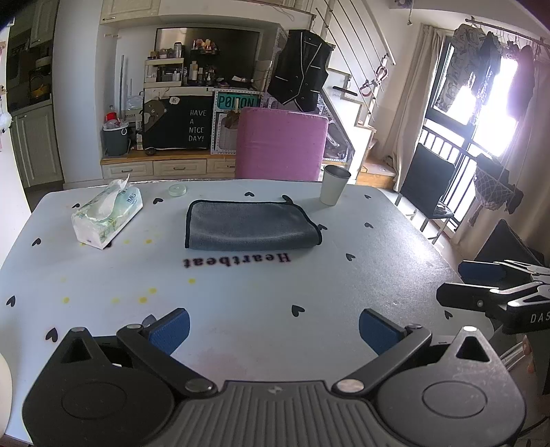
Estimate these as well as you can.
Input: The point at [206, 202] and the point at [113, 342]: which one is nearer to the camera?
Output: point at [113, 342]
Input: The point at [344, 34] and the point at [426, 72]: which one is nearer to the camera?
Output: point at [344, 34]
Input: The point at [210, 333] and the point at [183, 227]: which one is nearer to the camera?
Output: point at [210, 333]
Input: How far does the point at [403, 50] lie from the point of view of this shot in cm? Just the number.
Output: 203.0
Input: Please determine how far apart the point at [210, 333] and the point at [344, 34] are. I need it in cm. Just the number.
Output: 243.3
